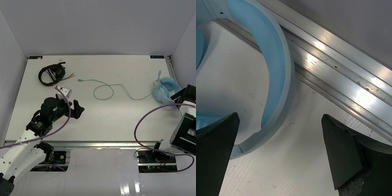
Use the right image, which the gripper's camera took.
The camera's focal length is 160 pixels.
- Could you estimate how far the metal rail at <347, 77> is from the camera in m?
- 0.187 meters
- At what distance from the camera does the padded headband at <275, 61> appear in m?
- 0.155 meters
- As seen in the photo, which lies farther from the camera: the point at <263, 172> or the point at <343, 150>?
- the point at <263, 172>
